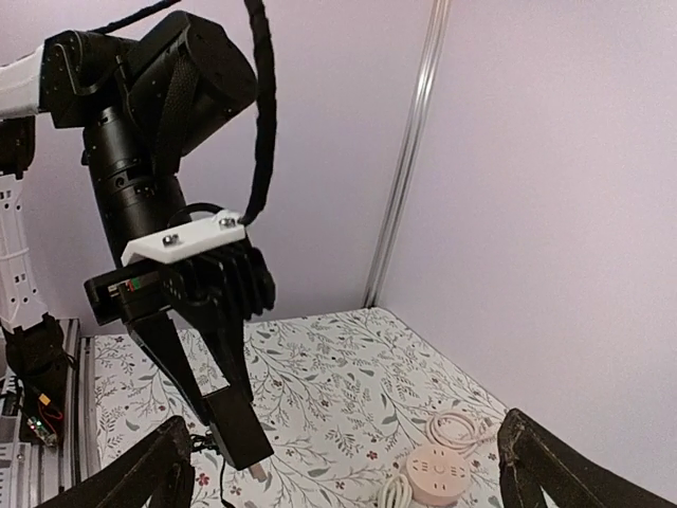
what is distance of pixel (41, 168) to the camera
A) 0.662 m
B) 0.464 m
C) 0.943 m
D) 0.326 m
B)
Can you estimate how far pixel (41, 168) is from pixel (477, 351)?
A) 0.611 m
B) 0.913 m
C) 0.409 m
B)
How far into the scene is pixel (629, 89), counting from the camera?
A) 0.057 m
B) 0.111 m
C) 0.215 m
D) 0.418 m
D)
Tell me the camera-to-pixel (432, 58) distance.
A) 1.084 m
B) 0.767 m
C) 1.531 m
B)
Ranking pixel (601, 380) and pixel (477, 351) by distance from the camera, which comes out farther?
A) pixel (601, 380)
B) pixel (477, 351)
B)
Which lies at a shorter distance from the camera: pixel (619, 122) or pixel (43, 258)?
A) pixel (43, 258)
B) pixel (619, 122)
B)
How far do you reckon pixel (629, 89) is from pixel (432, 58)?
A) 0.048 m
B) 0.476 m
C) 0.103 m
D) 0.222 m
B)
